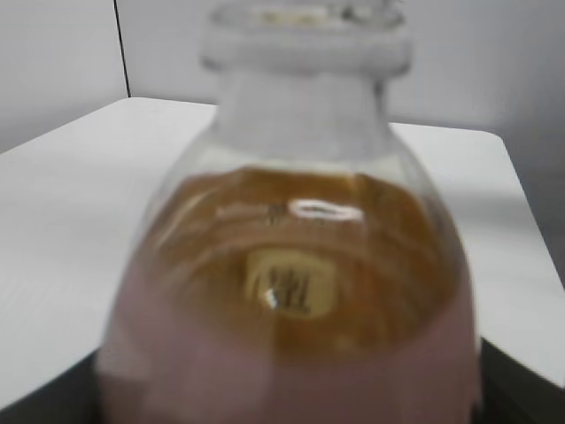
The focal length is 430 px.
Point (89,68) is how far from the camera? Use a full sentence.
Point (89,68) appears at a camera distance of 64.5 centimetres.

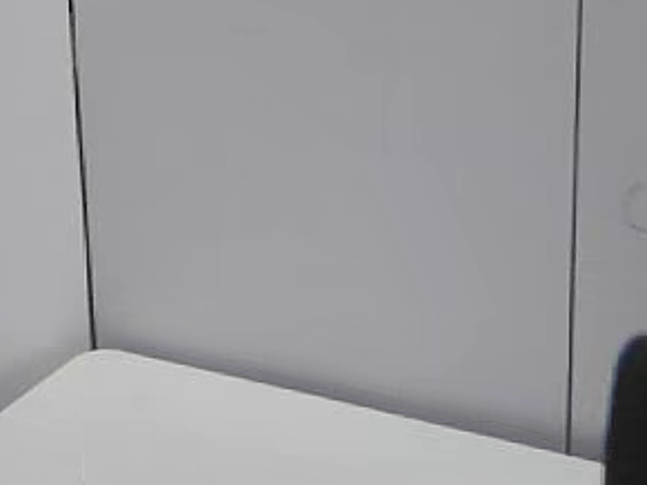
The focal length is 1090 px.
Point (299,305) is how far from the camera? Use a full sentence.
Point (299,305) appears at a camera distance of 82.1 centimetres.

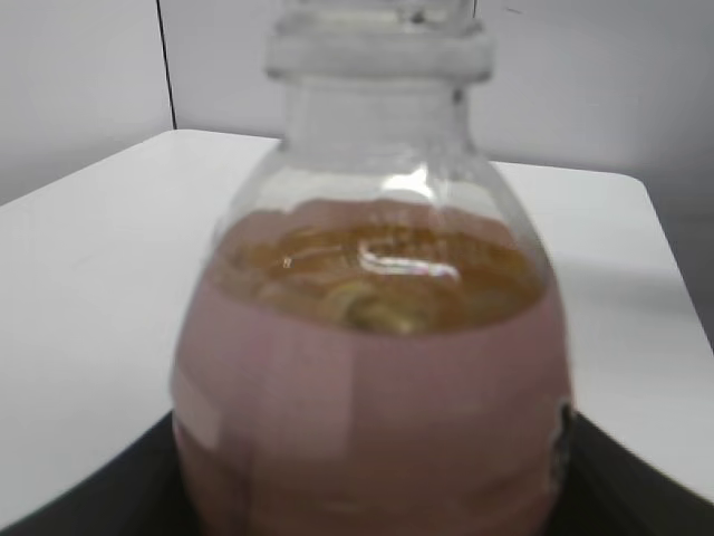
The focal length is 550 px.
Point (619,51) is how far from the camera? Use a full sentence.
Point (619,51) appears at a camera distance of 54.1 centimetres.

